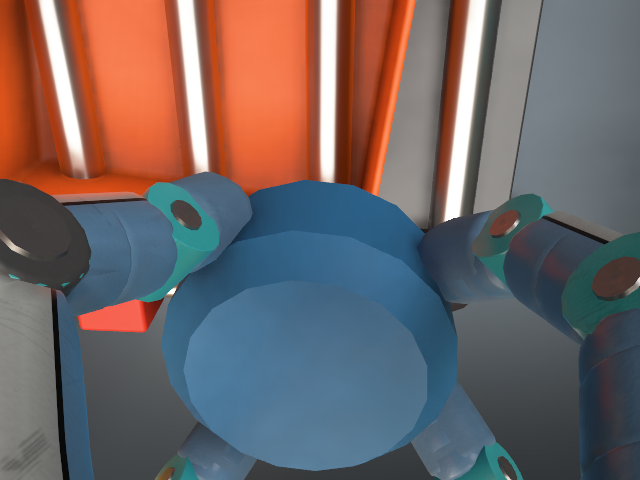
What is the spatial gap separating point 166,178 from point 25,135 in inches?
3.47

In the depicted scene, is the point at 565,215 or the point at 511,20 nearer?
the point at 565,215

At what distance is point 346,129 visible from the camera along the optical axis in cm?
35.8

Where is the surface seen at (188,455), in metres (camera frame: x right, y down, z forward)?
(-0.028, 0.045, 0.126)

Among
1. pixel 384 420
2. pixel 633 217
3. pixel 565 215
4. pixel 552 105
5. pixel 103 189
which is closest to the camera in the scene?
pixel 565 215

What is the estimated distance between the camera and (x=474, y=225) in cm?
10.0

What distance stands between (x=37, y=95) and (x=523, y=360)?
16.44 inches

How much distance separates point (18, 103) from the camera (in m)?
0.358

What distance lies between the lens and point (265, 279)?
0.322ft

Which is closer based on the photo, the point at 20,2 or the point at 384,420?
the point at 384,420

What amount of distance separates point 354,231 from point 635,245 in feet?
0.147

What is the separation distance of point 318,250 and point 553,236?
3.6cm

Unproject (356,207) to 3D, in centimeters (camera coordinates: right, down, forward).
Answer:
(0.7, -0.6, 11.0)

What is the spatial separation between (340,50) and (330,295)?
26.2 centimetres

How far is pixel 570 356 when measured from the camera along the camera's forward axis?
0.498 metres

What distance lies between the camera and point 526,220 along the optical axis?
0.091m

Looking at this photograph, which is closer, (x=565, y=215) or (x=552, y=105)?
(x=565, y=215)

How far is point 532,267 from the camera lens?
82 mm

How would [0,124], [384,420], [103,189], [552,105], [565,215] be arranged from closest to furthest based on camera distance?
[565,215] < [384,420] < [0,124] < [103,189] < [552,105]

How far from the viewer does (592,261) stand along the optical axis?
72 mm

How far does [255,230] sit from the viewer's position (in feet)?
0.339

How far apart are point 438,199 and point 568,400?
26.2cm

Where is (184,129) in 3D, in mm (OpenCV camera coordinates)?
(-82, -67, 361)
